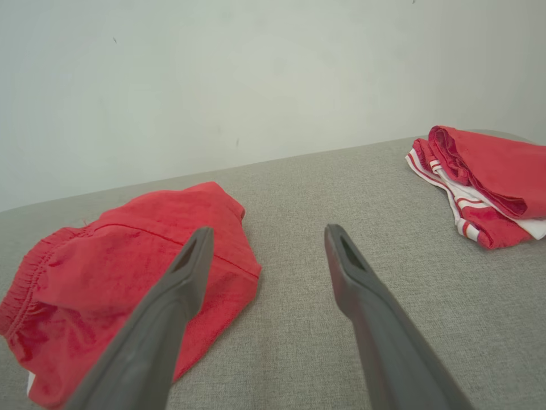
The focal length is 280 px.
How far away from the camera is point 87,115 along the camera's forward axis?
0.627m

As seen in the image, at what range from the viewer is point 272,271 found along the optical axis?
0.233 metres

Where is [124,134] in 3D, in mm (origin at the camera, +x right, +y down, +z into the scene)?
(-332, -157, 643)

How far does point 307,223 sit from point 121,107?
1.778 ft

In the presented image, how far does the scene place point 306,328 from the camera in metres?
0.185

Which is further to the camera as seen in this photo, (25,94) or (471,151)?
(25,94)

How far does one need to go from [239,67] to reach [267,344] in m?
0.540

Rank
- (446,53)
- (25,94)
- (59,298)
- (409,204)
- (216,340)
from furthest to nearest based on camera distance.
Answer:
(25,94) > (446,53) > (409,204) > (216,340) > (59,298)

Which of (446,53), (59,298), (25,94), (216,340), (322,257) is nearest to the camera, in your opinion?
(59,298)

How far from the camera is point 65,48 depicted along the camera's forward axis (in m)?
0.571

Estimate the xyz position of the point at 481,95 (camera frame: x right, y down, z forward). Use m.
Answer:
(0.431, -0.227, 0.573)

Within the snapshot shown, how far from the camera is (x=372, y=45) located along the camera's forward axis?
1.798ft

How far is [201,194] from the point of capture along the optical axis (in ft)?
0.738

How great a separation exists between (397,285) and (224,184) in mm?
277

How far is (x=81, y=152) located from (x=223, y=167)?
1.094 feet

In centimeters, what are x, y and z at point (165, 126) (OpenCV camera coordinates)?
(-23.5, -17.1, 63.1)

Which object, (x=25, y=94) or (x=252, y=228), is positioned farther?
(x=25, y=94)

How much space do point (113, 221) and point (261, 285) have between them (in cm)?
11.6

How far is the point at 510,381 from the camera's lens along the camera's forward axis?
13.8 cm

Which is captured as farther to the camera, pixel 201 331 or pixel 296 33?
pixel 296 33

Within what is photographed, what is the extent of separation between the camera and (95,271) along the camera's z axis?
6.65 inches

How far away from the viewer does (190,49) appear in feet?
1.852

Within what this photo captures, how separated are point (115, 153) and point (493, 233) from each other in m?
0.715
